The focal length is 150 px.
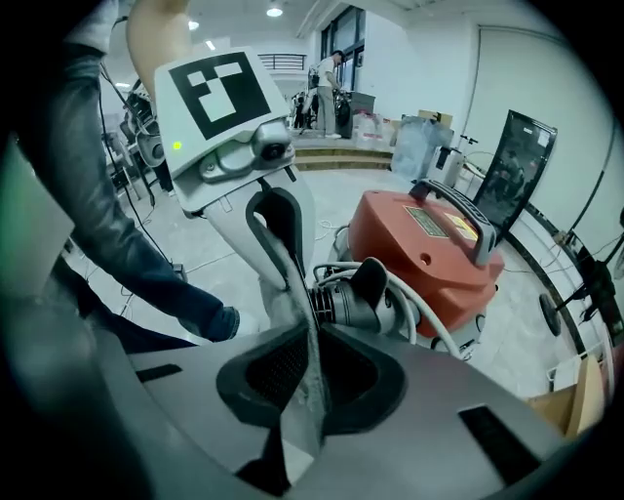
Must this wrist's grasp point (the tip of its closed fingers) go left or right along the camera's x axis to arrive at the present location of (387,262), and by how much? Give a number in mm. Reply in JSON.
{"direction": "right", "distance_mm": 73}

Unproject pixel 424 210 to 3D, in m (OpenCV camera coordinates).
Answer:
(0.150, -0.056, 0.170)

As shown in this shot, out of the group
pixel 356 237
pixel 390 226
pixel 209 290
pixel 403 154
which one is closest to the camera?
pixel 390 226

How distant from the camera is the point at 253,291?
1.869ft

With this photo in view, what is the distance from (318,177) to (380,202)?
1508 millimetres

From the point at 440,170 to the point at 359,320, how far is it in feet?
6.251

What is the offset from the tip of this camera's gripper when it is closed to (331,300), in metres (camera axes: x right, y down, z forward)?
(0.021, -0.009, 0.021)

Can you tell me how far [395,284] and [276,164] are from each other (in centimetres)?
14.4

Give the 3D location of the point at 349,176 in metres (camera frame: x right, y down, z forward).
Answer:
(0.388, -0.861, 1.554)

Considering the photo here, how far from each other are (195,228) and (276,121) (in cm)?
111.9

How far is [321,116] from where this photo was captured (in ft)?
6.761

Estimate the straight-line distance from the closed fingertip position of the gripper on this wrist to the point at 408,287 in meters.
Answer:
0.087

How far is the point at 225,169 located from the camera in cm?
9.0

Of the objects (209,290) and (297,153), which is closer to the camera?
(209,290)

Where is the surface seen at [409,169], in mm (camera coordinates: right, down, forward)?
(1223, -1061, 1565)

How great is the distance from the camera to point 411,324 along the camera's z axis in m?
0.112

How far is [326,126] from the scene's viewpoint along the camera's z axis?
216.2 centimetres

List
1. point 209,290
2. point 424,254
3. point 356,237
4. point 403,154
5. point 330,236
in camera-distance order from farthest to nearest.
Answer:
1. point 403,154
2. point 330,236
3. point 209,290
4. point 356,237
5. point 424,254

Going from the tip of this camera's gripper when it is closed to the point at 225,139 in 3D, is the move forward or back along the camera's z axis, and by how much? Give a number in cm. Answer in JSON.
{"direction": "back", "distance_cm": 2.6}

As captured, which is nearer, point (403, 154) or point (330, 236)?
point (330, 236)

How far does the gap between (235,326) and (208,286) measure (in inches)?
11.16

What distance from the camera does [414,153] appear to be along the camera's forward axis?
141.0cm

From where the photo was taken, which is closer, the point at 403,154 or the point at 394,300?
the point at 394,300

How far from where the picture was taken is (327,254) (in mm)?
728

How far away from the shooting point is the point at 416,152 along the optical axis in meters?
1.379

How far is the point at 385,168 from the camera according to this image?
190.1 cm

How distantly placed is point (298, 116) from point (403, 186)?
85.09 inches
